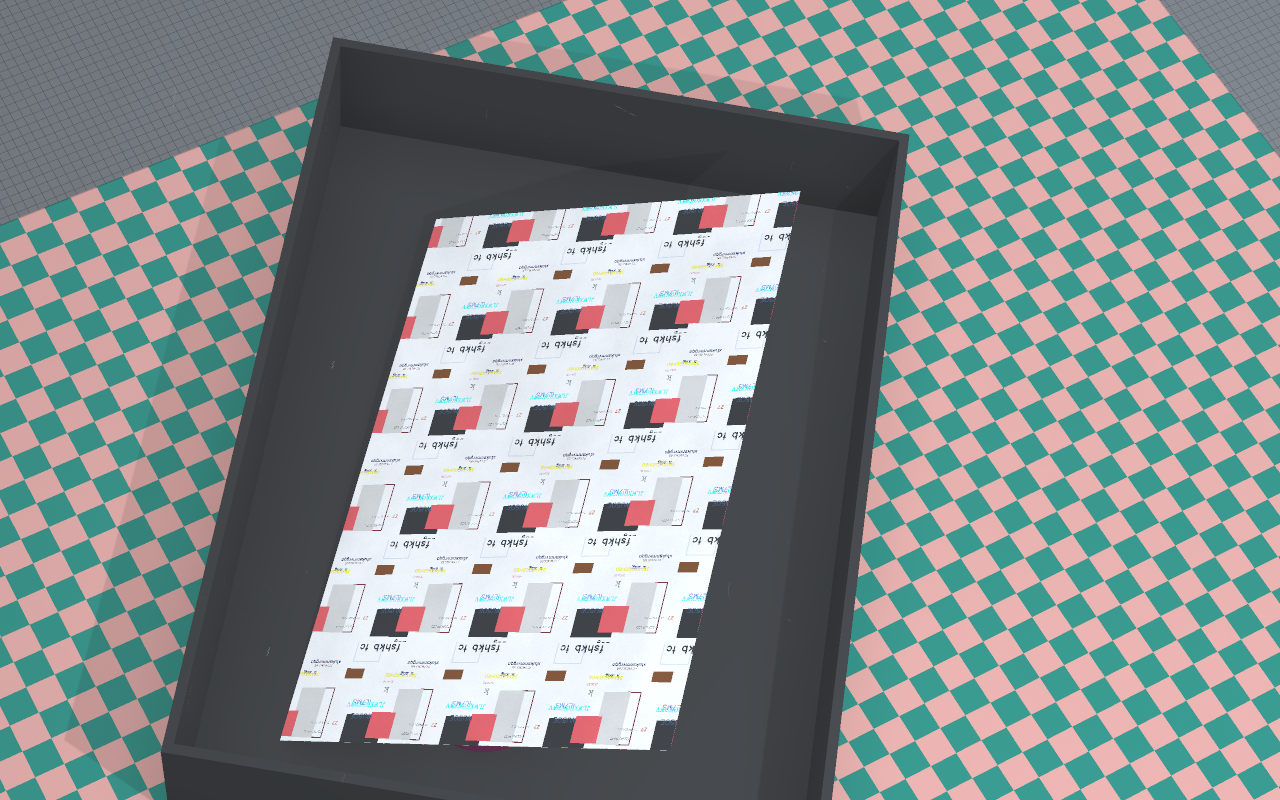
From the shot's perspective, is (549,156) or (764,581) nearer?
(764,581)

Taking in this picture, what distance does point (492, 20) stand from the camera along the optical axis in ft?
8.123

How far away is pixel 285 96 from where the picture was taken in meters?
2.420

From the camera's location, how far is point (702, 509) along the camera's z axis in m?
1.352

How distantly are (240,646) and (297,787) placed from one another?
0.115m

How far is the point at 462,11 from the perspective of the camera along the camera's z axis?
247.8cm

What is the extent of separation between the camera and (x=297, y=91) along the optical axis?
242.3 centimetres

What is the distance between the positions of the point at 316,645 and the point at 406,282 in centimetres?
21.3

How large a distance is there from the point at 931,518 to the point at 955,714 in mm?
107

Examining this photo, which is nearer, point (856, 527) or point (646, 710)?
point (646, 710)

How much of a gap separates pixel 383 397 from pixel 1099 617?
14.78 inches

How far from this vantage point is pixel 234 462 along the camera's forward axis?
1.381 meters

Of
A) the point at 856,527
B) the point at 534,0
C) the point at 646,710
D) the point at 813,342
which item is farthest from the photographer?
the point at 534,0

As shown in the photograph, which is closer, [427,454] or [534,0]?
[427,454]

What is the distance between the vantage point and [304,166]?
4.808ft

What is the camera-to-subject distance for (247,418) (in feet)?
4.571

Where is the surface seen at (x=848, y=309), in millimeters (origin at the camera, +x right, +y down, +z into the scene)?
(109, -47, 1538)

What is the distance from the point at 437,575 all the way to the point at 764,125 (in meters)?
0.297

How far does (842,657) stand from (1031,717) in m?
0.129

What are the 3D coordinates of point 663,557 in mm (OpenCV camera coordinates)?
(11, 72, 1348)

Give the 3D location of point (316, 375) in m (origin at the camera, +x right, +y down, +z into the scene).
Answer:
(-0.164, -0.012, 1.490)

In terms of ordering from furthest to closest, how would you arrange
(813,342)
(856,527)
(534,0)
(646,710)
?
(534,0) → (813,342) → (856,527) → (646,710)

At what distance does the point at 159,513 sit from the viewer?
144.8cm
